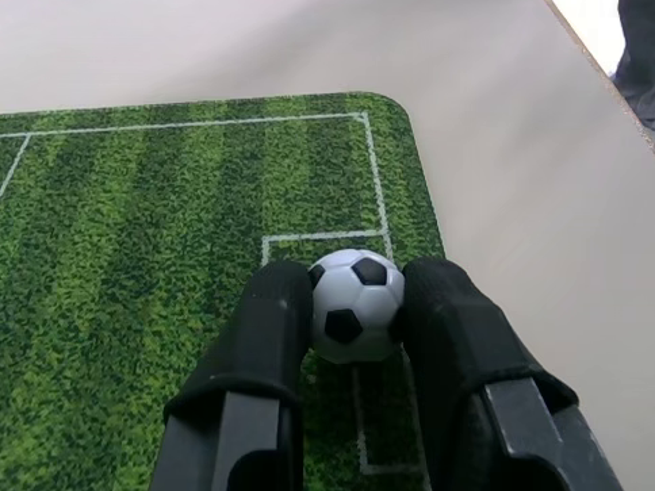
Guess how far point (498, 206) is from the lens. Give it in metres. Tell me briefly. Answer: I'd estimate 0.142 meters.
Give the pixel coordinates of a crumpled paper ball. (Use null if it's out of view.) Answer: null
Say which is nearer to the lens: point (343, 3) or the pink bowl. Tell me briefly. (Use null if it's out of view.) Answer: null
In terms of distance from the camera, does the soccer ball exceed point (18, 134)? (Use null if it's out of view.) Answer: No
